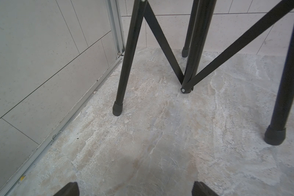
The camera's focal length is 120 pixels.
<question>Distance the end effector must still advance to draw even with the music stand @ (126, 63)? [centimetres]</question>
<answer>12.0 centimetres</answer>
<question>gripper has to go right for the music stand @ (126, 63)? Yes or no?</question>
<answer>no</answer>
